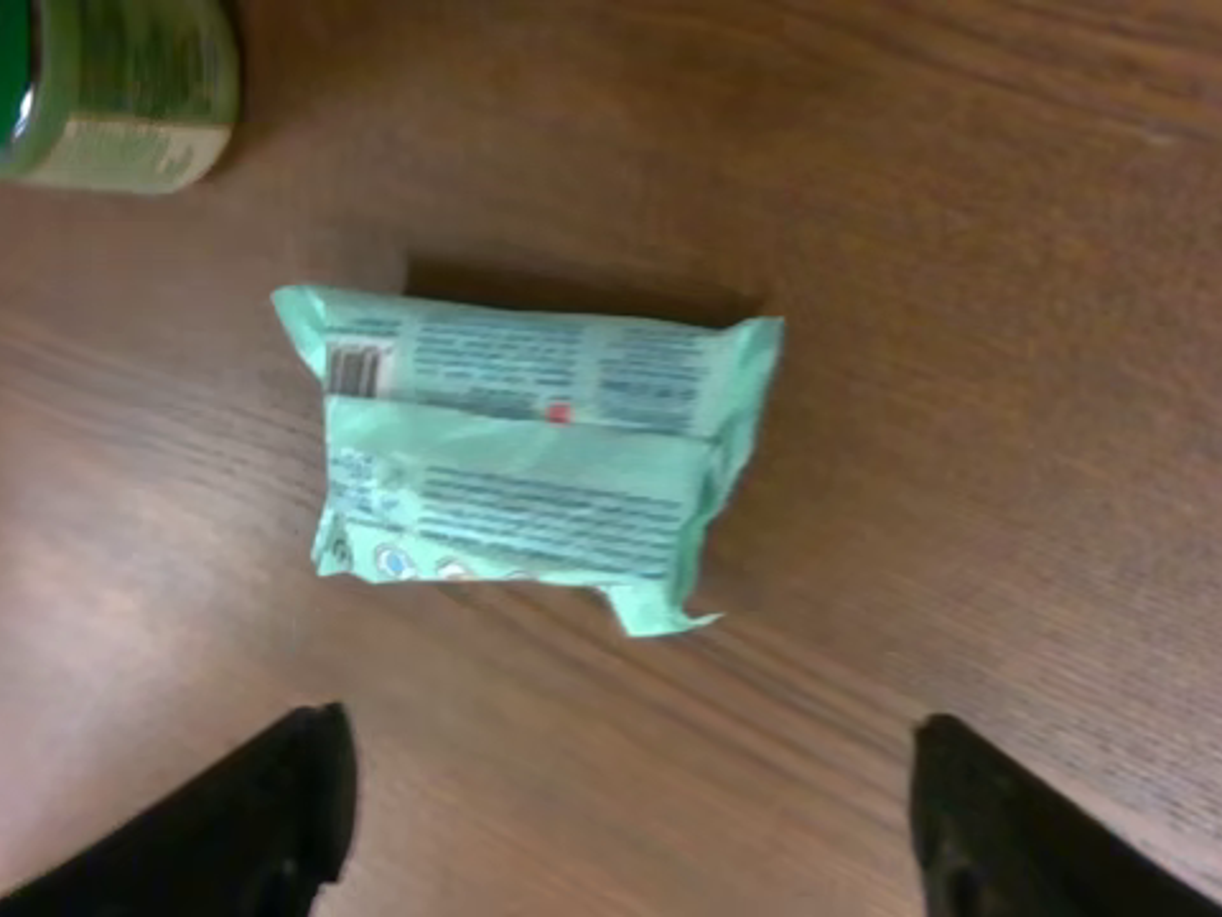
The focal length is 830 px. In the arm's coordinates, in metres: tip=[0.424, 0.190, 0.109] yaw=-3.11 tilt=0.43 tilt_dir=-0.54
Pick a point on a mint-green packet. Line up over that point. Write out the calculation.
Mint-green packet: pixel (533, 459)
Spot straight below the gripper: (789, 512)
Offset right in the picture ≈ -0.047 m
Offset up in the picture ≈ 0.018 m
Picture right, in the arm's axes = (cos(yaw), sin(yaw)) = (cos(-3.11), sin(-3.11)) = (-1.000, -0.032)
Picture up, in the arm's axes = (-sin(yaw), cos(yaw)) = (0.032, -1.000)
Move = offset right × picture right + offset up × picture up = -0.047 × (-1.000, -0.032) + 0.018 × (0.032, -1.000) = (0.048, -0.016) m
Target = tip + move = (0.424, 0.190) + (0.048, -0.016) = (0.472, 0.174) m
Distance to move = √(0.048² + (-0.016)²) = 0.051 m
Lined up before moving (within 0.02 m)? 0.051 ≥ 0.02, so no
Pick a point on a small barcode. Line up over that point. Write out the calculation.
Small barcode: pixel (357, 370)
Spot straight below the gripper: (789, 512)
Offset right in the picture ≈ -0.092 m
Offset up in the picture ≈ 0.035 m
Picture right, in the arm's axes = (cos(yaw), sin(yaw)) = (cos(-3.11), sin(-3.11)) = (-1.000, -0.032)
Picture up, in the arm's axes = (-sin(yaw), cos(yaw)) = (0.032, -1.000)
Move = offset right × picture right + offset up × picture up = -0.092 × (-1.000, -0.032) + 0.035 × (0.032, -1.000) = (0.093, -0.032) m
Target = tip + move = (0.424, 0.190) + (0.093, -0.032) = (0.517, 0.158) m
Distance to move = √(0.093² + (-0.032)²) = 0.098 m
Lined up before moving (within 0.02 m)? 0.098 ≥ 0.02, so no
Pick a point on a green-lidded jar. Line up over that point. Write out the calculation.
Green-lidded jar: pixel (26, 75)
Spot straight below the gripper: (789, 512)
Offset right in the picture ≈ -0.153 m
Offset up in the picture ≈ 0.098 m
Picture right, in the arm's axes = (cos(yaw), sin(yaw)) = (cos(-3.11), sin(-3.11)) = (-1.000, -0.032)
Picture up, in the arm's axes = (-sin(yaw), cos(yaw)) = (0.032, -1.000)
Move = offset right × picture right + offset up × picture up = -0.153 × (-1.000, -0.032) + 0.098 × (0.032, -1.000) = (0.156, -0.093) m
Target = tip + move = (0.424, 0.190) + (0.156, -0.093) = (0.580, 0.097) m
Distance to move = √(0.156² + (-0.093)²) = 0.182 m
Lined up before moving (within 0.02 m)? 0.182 ≥ 0.02, so no
